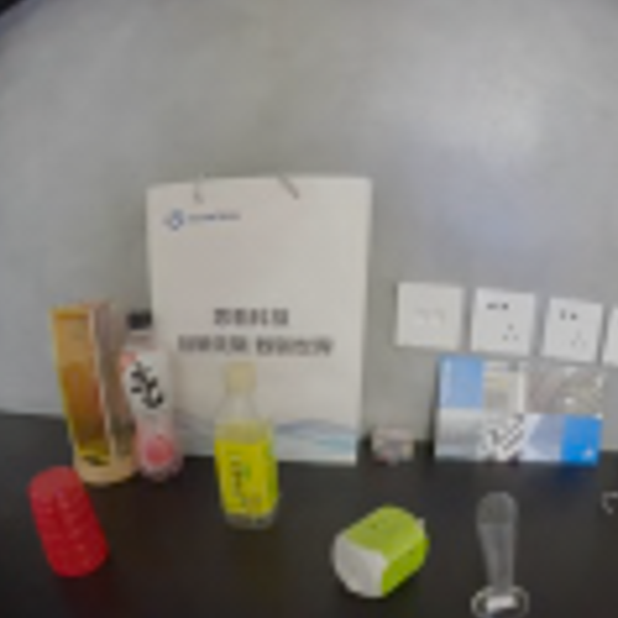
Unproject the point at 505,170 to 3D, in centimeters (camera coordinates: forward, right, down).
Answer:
(55.1, 24.7, -19.7)

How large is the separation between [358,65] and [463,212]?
9.92 inches

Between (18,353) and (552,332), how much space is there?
89.2cm

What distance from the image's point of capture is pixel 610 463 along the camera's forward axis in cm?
53.8

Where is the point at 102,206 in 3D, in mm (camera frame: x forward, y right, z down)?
(653, -324, -174)

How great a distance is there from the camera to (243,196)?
50.4 centimetres

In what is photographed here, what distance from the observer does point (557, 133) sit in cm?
52.8

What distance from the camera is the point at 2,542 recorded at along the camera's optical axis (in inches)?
15.03

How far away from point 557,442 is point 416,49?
589 millimetres

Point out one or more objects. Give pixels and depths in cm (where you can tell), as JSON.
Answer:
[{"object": "clear stemmed glass", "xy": [494, 557]}, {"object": "yellow bottle", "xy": [248, 468], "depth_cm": 41.3}, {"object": "white paper bag", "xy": [264, 311], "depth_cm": 53.3}, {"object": "tall amber bottle", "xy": [91, 390], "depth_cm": 51.5}, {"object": "green-and-white box", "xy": [379, 552], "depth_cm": 32.1}, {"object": "blue book", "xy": [515, 416], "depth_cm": 56.6}]

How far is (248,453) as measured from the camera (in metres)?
0.410

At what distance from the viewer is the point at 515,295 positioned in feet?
1.853

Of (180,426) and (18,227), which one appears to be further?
(18,227)

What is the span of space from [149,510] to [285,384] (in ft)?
0.728

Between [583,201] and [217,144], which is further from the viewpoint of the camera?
[217,144]

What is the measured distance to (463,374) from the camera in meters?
0.585

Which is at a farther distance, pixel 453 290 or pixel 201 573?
pixel 453 290

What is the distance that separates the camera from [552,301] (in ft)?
1.832
